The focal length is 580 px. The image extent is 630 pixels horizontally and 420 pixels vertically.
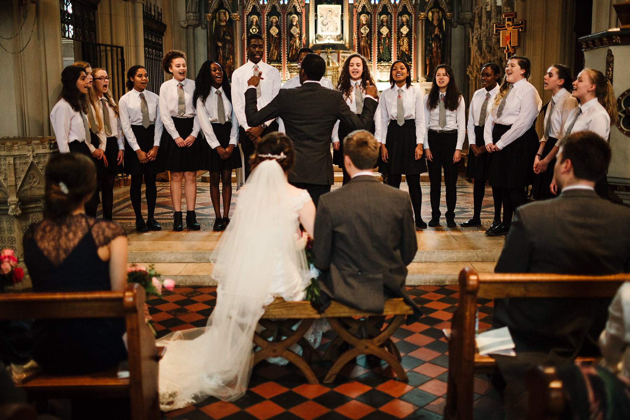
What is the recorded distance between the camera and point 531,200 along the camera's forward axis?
5.94 metres

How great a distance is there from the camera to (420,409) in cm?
276

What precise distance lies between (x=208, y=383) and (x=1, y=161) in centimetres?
297

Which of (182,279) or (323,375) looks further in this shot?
(182,279)

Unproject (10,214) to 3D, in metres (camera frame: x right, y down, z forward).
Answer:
(-2.51, 0.03, 4.82)

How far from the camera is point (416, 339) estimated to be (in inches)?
142

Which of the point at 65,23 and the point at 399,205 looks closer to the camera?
the point at 399,205

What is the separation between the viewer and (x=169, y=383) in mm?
2910

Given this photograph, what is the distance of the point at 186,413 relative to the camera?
2750mm

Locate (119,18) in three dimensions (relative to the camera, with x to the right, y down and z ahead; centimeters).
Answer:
(-327, -320, 977)

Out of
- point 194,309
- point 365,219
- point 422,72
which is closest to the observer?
point 365,219

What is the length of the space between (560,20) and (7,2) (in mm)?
7333

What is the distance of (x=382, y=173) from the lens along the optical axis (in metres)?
5.96

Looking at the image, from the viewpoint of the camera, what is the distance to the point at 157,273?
9.20ft

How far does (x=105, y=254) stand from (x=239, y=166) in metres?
3.47

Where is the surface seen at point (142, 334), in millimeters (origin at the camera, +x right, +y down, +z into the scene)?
(-659, 477, 2236)

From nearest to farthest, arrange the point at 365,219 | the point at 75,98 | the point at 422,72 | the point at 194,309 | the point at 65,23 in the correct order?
the point at 365,219 < the point at 194,309 < the point at 75,98 < the point at 65,23 < the point at 422,72

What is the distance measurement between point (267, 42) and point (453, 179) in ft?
34.0

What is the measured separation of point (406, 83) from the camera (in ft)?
18.0

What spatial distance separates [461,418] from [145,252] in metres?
3.48

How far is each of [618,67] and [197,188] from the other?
636 centimetres

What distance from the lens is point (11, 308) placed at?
2.15 meters

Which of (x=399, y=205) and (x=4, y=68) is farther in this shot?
(x=4, y=68)
